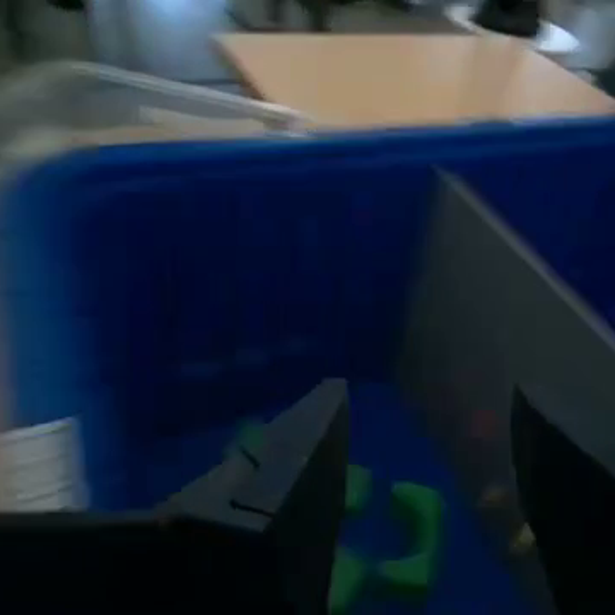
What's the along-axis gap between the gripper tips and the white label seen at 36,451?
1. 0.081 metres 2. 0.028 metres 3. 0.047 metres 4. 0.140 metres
2
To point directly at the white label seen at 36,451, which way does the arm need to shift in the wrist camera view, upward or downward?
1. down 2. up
1
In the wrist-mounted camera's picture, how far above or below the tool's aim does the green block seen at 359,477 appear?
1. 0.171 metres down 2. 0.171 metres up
1
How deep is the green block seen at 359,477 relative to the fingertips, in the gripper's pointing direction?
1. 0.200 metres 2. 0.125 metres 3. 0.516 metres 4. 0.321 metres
1
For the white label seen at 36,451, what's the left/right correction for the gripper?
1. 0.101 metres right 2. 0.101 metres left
2
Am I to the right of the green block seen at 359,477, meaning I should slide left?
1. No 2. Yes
2
